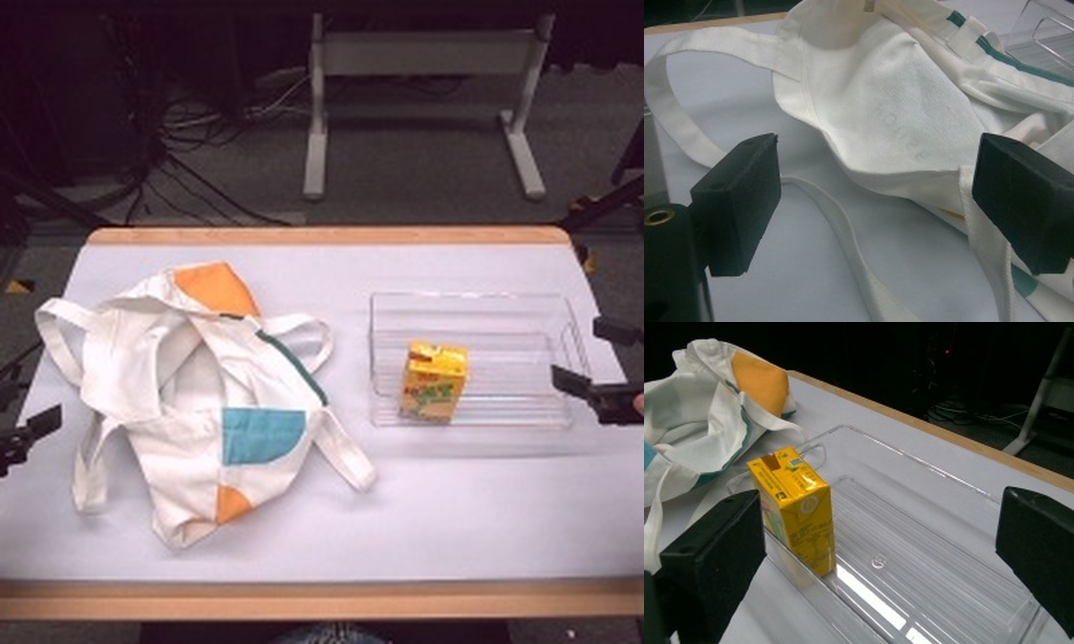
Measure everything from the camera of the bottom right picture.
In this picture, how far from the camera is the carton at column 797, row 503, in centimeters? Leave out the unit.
20.2
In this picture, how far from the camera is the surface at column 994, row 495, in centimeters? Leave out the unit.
36.9
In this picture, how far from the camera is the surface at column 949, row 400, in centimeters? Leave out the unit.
209.8
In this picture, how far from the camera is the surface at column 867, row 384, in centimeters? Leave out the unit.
180.0
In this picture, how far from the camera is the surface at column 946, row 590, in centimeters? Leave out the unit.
27.3
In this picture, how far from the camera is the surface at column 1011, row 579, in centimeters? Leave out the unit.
28.4
